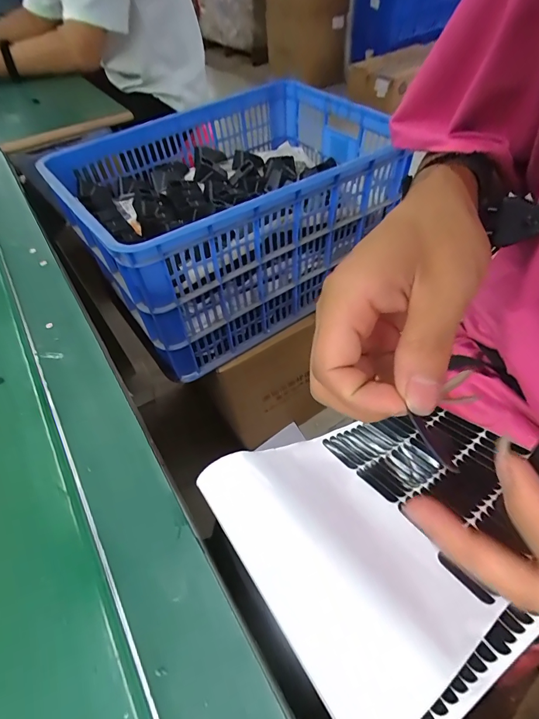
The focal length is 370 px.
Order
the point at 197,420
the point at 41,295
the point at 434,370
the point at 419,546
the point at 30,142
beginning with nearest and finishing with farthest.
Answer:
1. the point at 434,370
2. the point at 419,546
3. the point at 41,295
4. the point at 30,142
5. the point at 197,420

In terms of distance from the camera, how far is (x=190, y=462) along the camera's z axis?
3.770ft

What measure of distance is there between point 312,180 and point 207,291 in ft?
0.780

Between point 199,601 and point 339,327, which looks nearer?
point 339,327

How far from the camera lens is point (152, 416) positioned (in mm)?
1147

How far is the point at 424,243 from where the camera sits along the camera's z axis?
0.173 m

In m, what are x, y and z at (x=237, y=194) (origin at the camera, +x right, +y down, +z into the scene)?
(-0.061, -0.309, 0.703)

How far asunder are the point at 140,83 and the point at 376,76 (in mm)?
1380

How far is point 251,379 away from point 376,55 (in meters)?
2.350

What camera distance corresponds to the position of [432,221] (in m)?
0.177

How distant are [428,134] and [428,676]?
0.372 metres

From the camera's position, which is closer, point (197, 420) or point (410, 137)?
point (410, 137)

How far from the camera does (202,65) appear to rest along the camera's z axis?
1.223m

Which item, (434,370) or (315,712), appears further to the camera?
(315,712)

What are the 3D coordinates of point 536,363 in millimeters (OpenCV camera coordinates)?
(215, 3, 302)

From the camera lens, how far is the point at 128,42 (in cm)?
115.6

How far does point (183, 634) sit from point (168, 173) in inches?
31.30

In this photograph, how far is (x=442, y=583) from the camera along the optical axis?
0.231m

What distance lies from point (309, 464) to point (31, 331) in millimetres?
290

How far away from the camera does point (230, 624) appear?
20.5 centimetres

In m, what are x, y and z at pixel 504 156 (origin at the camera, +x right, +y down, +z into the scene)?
(0.189, -0.163, 0.302)

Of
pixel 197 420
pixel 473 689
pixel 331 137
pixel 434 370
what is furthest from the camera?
pixel 197 420

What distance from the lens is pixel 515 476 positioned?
0.453 ft
